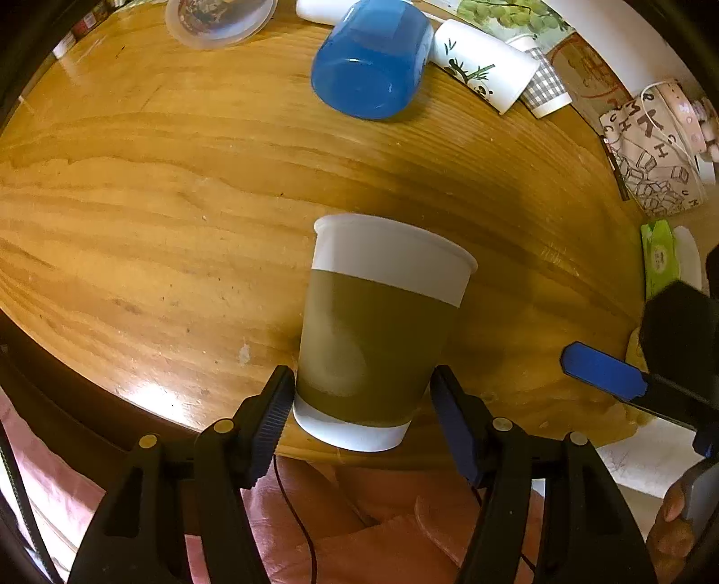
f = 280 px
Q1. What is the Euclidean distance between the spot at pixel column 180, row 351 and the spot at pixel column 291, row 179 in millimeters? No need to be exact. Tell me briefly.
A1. I get 114 millimeters.

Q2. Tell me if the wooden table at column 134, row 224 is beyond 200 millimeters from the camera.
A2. no

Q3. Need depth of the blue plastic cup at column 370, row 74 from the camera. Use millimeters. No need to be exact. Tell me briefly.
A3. 114 millimeters from the camera.

